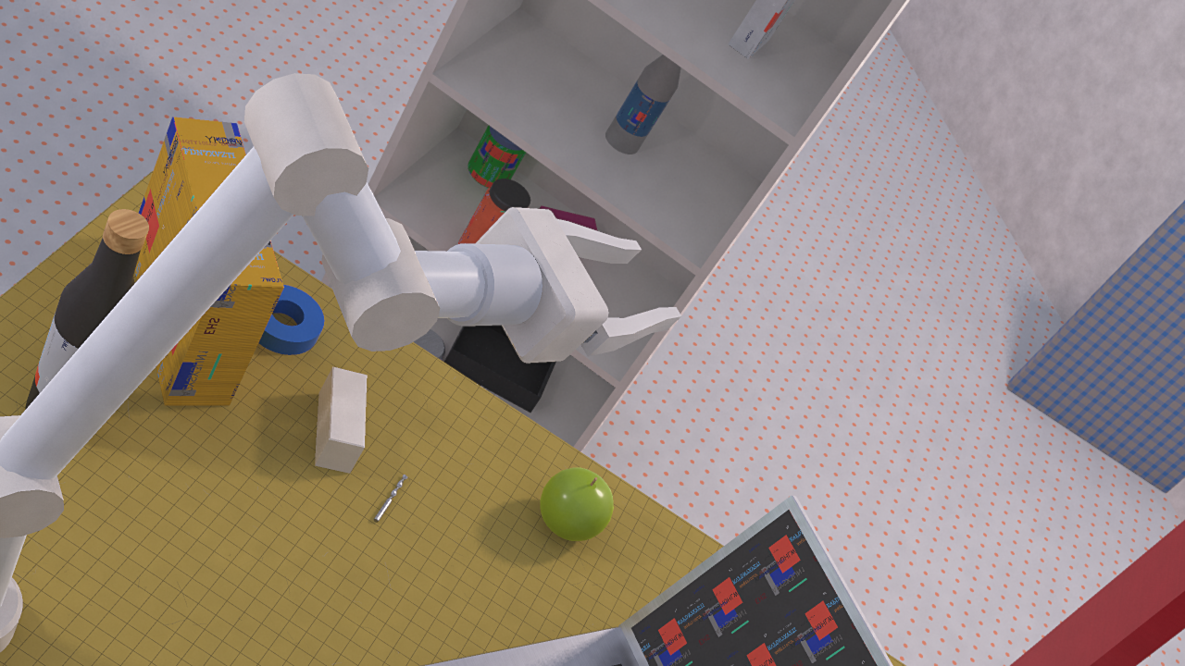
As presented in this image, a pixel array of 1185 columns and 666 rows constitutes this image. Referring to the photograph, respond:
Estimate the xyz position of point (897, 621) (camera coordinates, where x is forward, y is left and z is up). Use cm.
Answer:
(294.2, -57.2, -54.1)

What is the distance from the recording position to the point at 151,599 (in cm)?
123.3

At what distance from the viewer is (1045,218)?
13.048ft

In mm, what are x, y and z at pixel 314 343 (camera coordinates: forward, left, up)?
(1480, 262, -10)

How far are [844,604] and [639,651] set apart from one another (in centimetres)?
20.6

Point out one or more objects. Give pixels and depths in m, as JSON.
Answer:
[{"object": "block", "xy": [341, 420], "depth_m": 1.384}]

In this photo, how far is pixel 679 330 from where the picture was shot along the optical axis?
322.1 cm

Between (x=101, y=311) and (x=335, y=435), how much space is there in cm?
25.3

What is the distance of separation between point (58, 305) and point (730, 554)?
591mm

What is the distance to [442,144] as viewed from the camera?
278.7 centimetres

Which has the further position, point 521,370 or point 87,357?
point 521,370

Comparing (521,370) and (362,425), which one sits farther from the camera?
(521,370)

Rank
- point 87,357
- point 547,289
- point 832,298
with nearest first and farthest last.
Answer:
point 87,357 < point 547,289 < point 832,298

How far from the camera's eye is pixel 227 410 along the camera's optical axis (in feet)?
4.558

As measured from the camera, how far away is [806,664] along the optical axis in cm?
129.4

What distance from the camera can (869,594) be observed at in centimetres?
295.7

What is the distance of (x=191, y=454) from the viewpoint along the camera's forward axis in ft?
4.399

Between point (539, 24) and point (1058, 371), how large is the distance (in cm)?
155.8
